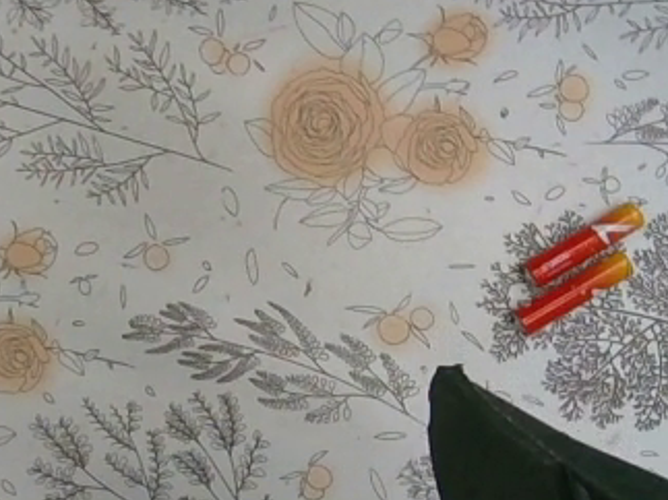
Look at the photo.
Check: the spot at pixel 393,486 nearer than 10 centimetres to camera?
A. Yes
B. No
B
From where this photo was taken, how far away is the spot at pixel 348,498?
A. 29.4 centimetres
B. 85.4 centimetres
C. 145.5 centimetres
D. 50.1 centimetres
A
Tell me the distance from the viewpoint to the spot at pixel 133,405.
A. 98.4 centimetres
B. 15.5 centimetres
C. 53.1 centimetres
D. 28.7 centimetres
D
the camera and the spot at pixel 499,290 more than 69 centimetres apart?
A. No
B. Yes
A
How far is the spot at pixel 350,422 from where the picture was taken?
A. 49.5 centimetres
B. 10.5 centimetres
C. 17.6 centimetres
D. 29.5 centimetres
D
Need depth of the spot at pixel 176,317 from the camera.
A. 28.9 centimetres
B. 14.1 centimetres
A
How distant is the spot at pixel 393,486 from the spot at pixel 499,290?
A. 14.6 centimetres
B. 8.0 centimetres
B
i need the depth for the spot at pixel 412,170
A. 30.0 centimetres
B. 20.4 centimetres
A
